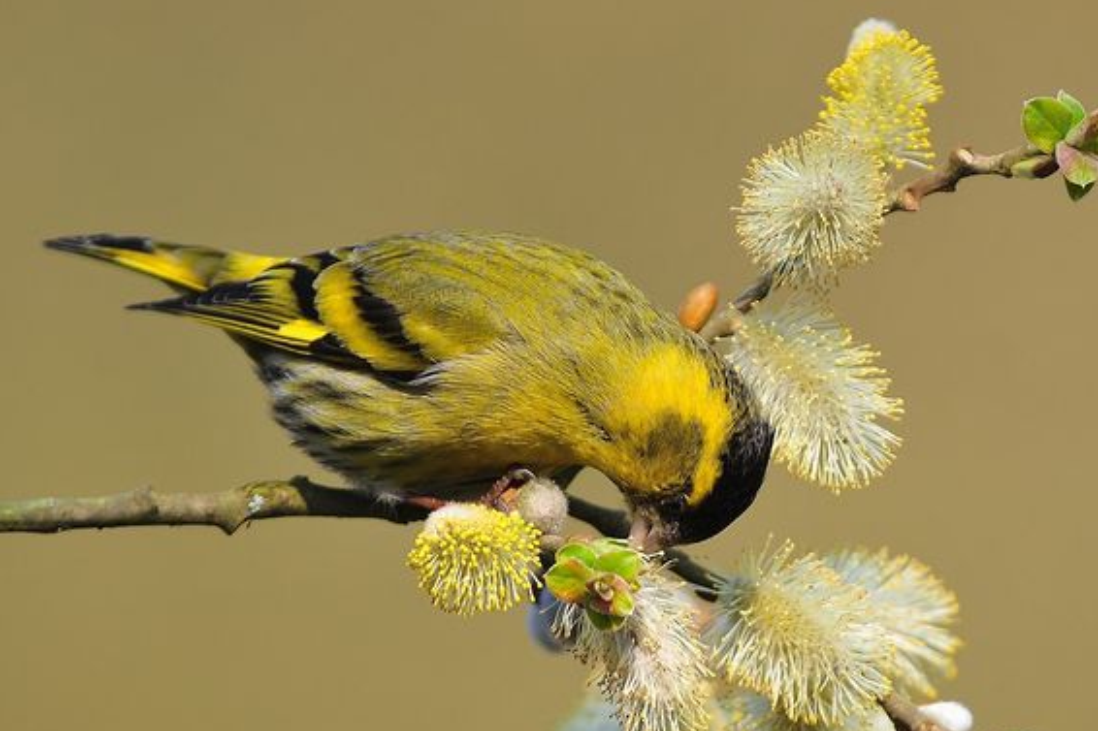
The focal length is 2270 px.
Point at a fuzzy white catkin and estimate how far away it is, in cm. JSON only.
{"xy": [817, 392], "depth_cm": 29.4}
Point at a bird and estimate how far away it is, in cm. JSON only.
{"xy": [474, 369], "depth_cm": 35.1}
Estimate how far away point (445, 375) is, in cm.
35.1
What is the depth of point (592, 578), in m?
0.258
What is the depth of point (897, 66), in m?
0.285
